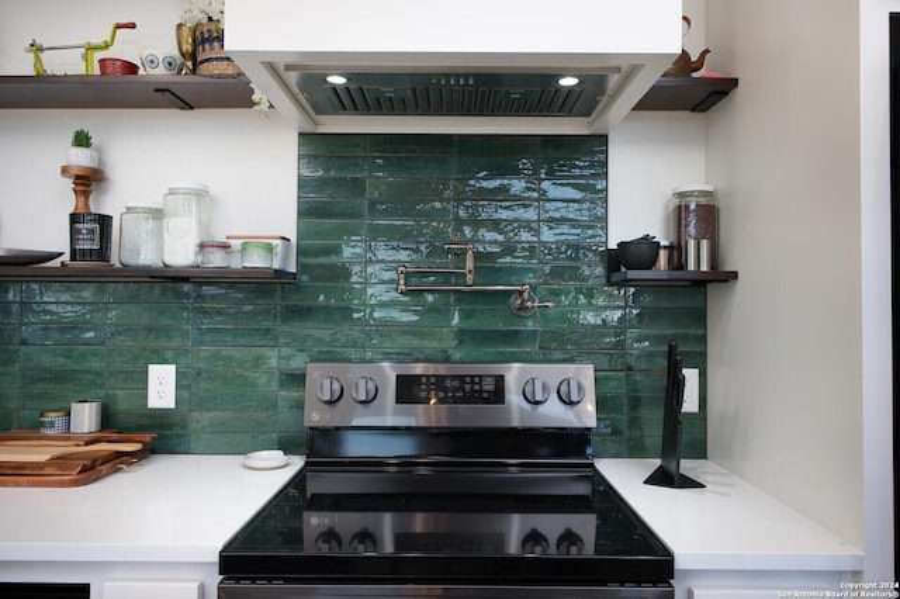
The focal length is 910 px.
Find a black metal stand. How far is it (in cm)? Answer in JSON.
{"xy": [672, 429], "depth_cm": 202.7}
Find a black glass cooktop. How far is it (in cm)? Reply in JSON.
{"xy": [447, 530], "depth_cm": 174.7}
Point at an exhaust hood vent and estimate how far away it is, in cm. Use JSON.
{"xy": [453, 94], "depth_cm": 203.7}
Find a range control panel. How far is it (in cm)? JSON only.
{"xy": [450, 395], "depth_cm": 218.8}
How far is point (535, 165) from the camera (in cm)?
232.7
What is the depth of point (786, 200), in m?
1.898
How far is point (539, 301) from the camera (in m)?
2.322
